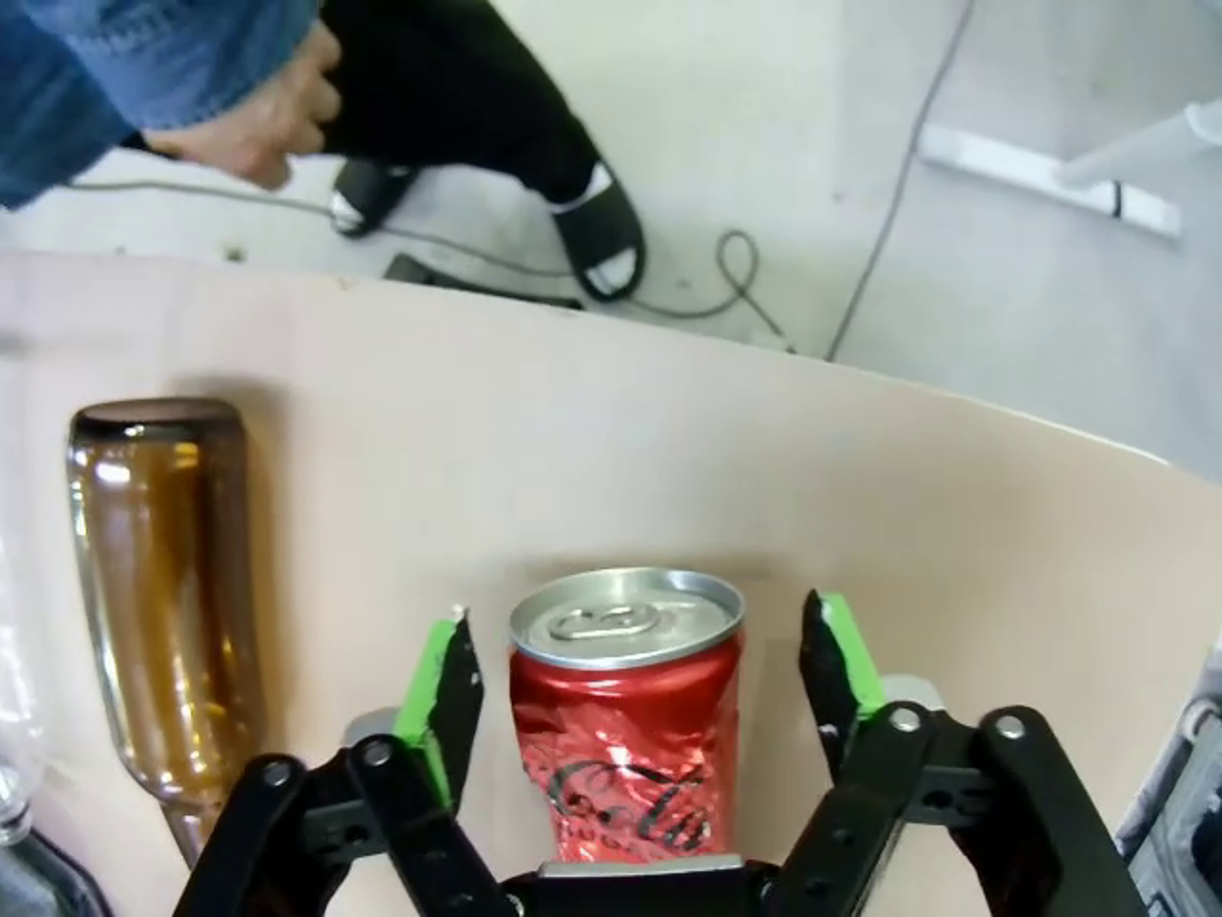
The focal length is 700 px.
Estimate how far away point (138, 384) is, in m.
0.20
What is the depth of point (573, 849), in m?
0.15
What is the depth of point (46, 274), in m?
0.20
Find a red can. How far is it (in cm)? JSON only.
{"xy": [625, 726], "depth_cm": 13.5}
